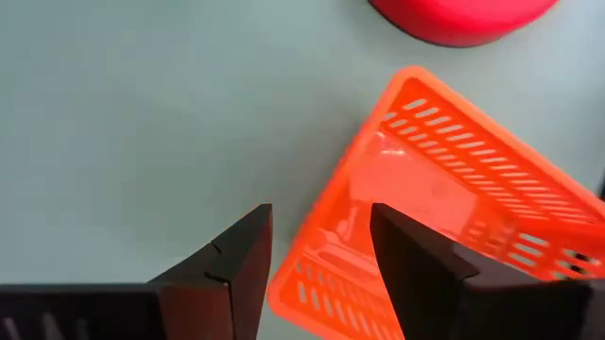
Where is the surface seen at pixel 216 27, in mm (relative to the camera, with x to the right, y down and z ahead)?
(-48, -77, 168)

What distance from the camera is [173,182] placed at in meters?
0.169

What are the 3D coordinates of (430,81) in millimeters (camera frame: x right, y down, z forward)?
(49, -33, 118)

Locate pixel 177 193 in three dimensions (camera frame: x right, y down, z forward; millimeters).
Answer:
(-69, 14, 170)

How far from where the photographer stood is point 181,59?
0.167 meters

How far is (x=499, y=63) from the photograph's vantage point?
186 millimetres

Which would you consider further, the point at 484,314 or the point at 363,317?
the point at 363,317

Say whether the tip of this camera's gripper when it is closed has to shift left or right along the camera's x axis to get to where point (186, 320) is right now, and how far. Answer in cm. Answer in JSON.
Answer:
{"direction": "left", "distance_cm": 2.7}

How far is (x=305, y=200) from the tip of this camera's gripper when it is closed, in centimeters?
6.9

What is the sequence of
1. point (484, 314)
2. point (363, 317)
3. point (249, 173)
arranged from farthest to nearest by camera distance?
point (249, 173) → point (363, 317) → point (484, 314)

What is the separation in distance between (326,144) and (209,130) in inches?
2.61

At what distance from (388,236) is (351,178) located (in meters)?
0.090

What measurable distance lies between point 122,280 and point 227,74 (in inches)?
5.05

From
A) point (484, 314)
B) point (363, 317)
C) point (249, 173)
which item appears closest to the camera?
point (484, 314)

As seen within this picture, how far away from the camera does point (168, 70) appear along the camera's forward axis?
16.6 cm

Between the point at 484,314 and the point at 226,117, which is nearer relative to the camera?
the point at 484,314

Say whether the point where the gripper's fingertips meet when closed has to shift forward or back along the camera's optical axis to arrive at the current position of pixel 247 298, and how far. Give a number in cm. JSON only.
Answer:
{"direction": "back", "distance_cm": 3.7}

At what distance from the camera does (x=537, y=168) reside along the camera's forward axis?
0.132 m

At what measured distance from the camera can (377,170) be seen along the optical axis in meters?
0.180

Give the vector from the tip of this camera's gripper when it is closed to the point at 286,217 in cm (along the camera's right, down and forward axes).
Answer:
(-1.9, 1.0, 6.8)

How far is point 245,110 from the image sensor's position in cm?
17.2

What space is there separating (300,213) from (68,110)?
0.448ft

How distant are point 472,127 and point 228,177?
124 mm

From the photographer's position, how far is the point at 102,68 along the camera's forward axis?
16.3cm

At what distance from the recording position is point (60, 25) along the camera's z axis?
0.159 m

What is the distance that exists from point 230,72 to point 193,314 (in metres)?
0.148

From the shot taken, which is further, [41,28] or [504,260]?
[504,260]
